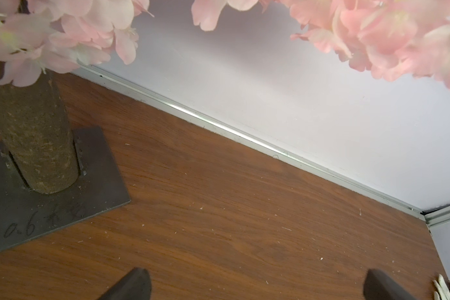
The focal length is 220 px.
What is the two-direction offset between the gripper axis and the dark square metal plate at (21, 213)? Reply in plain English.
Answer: Move 28.6 cm left and 10.1 cm down.
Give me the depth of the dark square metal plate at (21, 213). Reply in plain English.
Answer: The depth is 26.4 cm.
